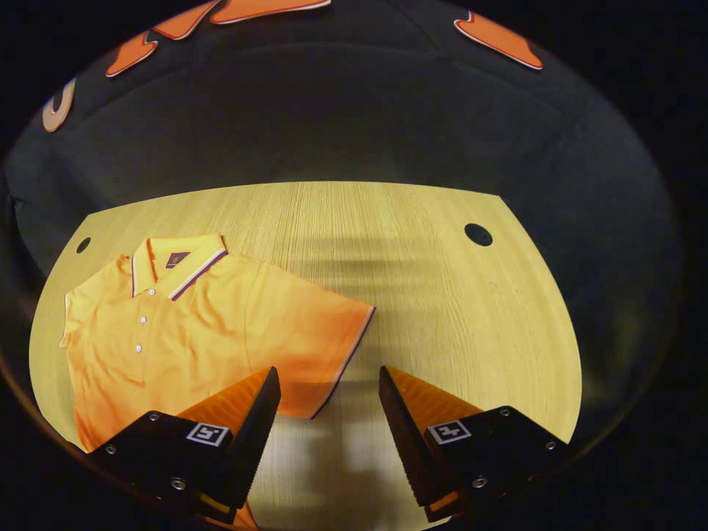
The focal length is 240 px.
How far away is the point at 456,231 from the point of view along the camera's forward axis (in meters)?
0.346

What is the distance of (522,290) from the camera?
288mm

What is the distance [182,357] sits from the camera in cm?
18.2

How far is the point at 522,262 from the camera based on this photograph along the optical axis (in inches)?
12.69

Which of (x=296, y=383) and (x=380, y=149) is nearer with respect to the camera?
(x=296, y=383)

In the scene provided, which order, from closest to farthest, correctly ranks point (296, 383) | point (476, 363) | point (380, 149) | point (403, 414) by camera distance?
point (403, 414) < point (296, 383) < point (476, 363) < point (380, 149)

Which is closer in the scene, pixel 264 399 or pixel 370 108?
pixel 264 399

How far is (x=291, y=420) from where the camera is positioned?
0.171 m

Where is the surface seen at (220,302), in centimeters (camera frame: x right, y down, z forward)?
(-14.7, 4.7, 22.8)

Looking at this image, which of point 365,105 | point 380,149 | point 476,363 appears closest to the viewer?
point 476,363

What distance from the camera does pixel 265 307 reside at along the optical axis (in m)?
0.241

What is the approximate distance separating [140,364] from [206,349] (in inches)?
4.20

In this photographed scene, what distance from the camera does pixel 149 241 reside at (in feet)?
0.881

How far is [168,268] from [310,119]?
31.4cm

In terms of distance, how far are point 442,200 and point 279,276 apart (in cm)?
31.5

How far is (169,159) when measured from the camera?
0.918 feet

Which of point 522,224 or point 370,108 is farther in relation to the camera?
point 522,224

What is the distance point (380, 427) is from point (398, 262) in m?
0.217

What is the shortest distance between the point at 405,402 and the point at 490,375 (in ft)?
0.607

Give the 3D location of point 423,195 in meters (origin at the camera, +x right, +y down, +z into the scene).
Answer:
(0.128, -0.142, 0.397)

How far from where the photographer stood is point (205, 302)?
224 millimetres

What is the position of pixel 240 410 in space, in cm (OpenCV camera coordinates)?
(-5.2, 8.0, 8.3)

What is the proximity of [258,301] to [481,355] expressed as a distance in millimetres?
267
